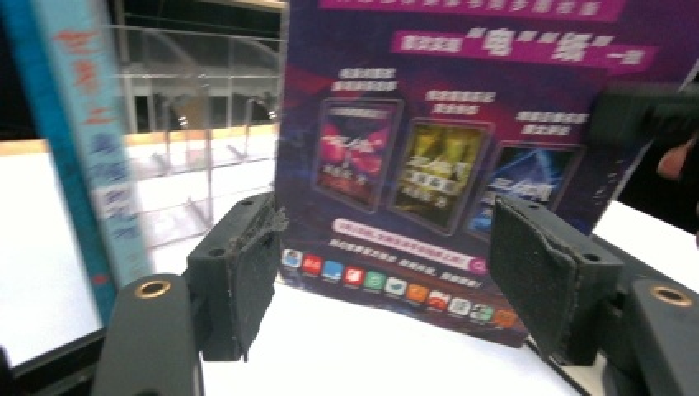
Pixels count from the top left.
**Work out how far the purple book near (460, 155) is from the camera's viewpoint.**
About 197 millimeters.

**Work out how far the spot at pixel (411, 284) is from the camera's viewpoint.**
About 239 millimeters.

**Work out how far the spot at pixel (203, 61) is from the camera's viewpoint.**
About 348 millimeters.

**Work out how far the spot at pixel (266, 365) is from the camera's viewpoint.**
About 200 millimeters.

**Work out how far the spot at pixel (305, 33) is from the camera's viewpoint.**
About 185 millimeters.

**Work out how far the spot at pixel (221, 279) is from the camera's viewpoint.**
About 68 millimeters.

